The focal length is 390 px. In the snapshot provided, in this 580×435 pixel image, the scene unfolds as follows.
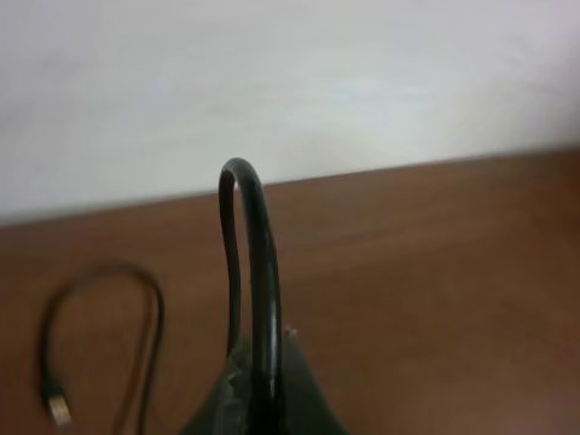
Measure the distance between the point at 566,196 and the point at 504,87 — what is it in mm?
235

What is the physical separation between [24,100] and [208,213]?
8.61 inches

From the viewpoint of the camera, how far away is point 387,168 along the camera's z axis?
0.616m

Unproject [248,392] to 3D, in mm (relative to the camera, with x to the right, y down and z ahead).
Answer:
(-7, 30, 66)

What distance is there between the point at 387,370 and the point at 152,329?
0.768 feet

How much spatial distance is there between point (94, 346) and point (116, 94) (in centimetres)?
23.4

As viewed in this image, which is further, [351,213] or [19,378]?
[351,213]

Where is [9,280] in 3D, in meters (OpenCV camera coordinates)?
(-0.272, 0.061, 0.365)

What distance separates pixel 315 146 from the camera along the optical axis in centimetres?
52.4

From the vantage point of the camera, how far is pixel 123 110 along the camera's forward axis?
0.378 meters

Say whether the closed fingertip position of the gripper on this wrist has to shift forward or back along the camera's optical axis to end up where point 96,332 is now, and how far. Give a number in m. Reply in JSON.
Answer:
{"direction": "forward", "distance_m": 0.258}

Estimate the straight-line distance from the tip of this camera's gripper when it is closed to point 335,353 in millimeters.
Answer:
321

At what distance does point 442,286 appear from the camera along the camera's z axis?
483 mm

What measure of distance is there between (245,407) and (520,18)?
1.930 ft

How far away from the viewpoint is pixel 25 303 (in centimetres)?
35.5

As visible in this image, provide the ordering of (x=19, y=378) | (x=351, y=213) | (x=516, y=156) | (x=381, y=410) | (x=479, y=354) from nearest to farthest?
(x=19, y=378), (x=381, y=410), (x=479, y=354), (x=351, y=213), (x=516, y=156)

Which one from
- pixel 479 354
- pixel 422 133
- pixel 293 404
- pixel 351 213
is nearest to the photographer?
pixel 293 404

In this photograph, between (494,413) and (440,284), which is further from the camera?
(440,284)

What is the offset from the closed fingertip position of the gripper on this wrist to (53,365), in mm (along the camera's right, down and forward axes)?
(-198, 93, 232)

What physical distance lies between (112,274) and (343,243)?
0.884ft

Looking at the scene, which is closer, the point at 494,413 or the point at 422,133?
the point at 494,413

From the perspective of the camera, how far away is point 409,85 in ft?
1.654

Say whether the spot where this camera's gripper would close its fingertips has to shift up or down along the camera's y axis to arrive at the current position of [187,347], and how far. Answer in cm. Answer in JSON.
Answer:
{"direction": "down", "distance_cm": 8.8}

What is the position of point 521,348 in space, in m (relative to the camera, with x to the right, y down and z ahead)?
(0.261, 0.148, 0.449)

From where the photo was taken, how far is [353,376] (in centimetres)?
38.3

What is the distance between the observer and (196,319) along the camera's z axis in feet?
1.261

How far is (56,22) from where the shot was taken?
0.301 m
